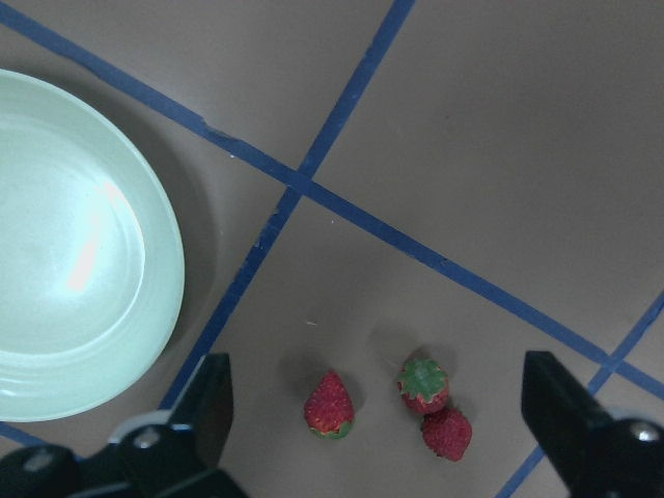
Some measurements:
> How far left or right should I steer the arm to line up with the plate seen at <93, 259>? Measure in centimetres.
left by 15.5
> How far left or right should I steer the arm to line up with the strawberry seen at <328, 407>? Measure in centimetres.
left by 2.1
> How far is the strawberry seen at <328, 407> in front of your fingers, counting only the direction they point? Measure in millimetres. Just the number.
119
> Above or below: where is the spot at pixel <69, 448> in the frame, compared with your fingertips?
below
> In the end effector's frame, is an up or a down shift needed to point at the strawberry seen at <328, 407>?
down
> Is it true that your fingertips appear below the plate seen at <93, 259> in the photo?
yes
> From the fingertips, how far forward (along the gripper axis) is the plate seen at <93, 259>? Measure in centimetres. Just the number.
11.8
